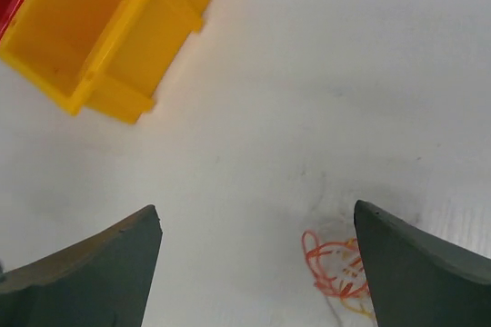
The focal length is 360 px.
1. Must the yellow bin at pixel x=108, y=14 travel right to line up horizontally with the gripper, which stays where it is? Answer yes or no.
Yes
2. Would going 700 mm forward take the gripper's fingertips beyond the yellow bin at pixel x=108, y=14? Answer yes or no.
Yes
